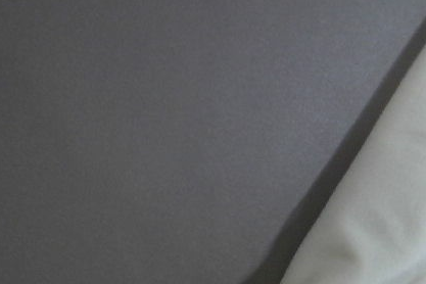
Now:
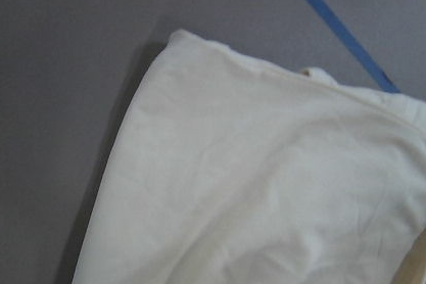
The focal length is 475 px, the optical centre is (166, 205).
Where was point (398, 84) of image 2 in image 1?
out of view
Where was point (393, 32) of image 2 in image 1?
out of view
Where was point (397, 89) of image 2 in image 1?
out of view
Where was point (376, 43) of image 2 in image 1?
out of view
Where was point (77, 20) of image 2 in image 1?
out of view
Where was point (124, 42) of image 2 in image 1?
out of view
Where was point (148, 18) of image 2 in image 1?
out of view
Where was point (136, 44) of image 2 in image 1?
out of view
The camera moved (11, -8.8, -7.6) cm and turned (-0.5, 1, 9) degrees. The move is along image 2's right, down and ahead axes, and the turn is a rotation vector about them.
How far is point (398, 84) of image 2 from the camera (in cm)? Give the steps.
Same point in image 1: out of view, so can't triangulate
Estimated depth ≈ 34.0 cm
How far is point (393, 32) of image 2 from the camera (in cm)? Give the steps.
Same point in image 1: out of view, so can't triangulate
Estimated depth ≈ 33.6 cm
